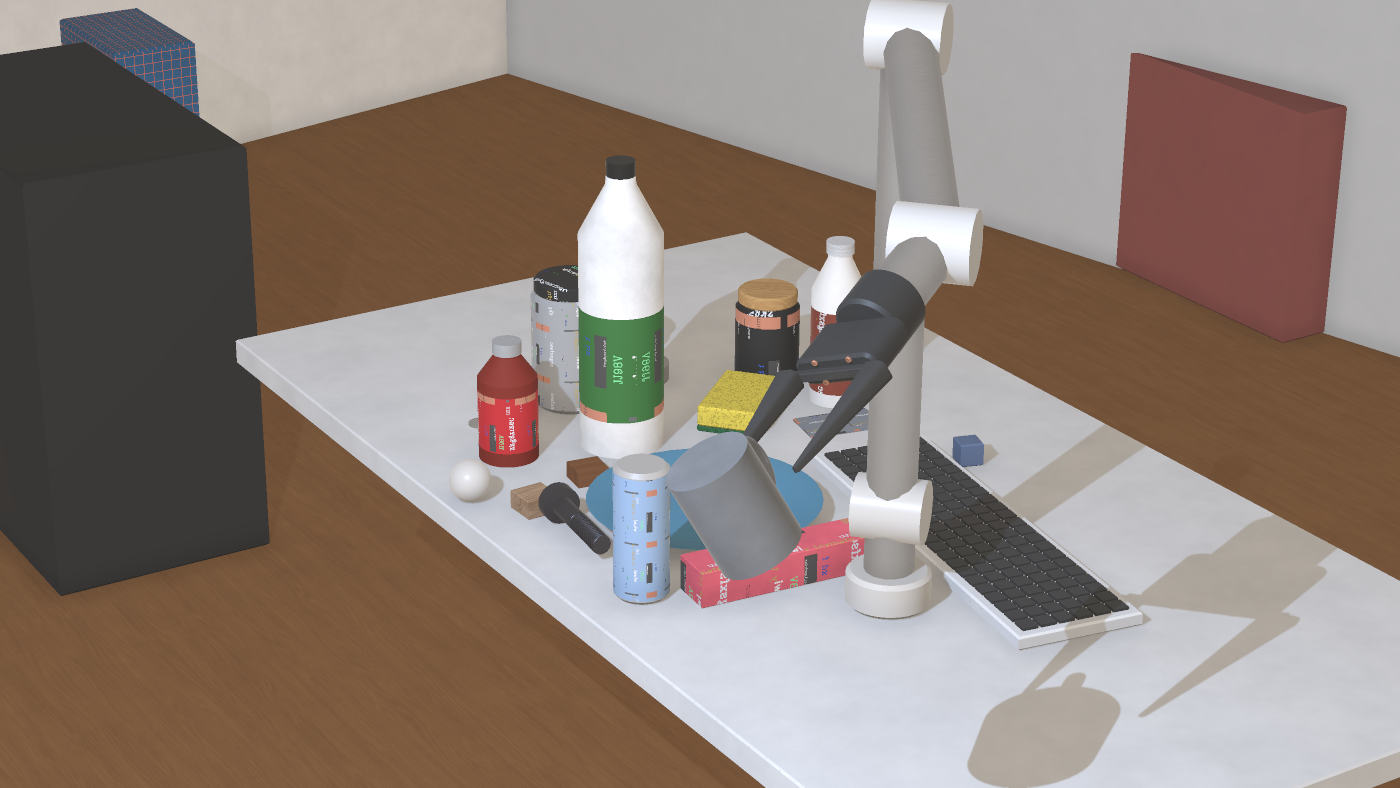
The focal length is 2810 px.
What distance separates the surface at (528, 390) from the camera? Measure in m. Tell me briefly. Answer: Roughly 2.87 m.
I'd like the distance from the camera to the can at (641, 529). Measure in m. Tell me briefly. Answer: 2.58 m from the camera.
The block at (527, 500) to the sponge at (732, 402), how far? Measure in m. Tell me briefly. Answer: 0.31 m or so.
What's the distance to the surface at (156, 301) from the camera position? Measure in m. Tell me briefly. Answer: Depth: 4.29 m.
